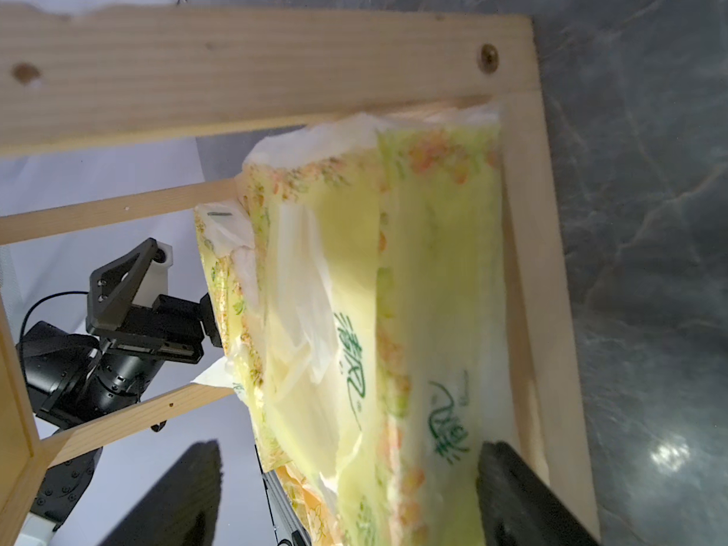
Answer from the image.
Prompt: Camera distance of the point at (427, 49)?
Options: 14.3 centimetres | 36.8 centimetres | 22.9 centimetres | 8.9 centimetres
Response: 8.9 centimetres

Prompt: How do the point at (173, 49) and the point at (604, 2) compare, which is closer to the camera?
Options: the point at (173, 49) | the point at (604, 2)
Response: the point at (173, 49)

Prompt: Next: the point at (658, 291) or the point at (170, 308), which is closer to the camera?
Options: the point at (170, 308) | the point at (658, 291)
Response: the point at (658, 291)

Prompt: What's the range from the camera to the point at (595, 424)?
Options: 12.3 centimetres | 24.9 centimetres | 6.1 centimetres
Response: 12.3 centimetres

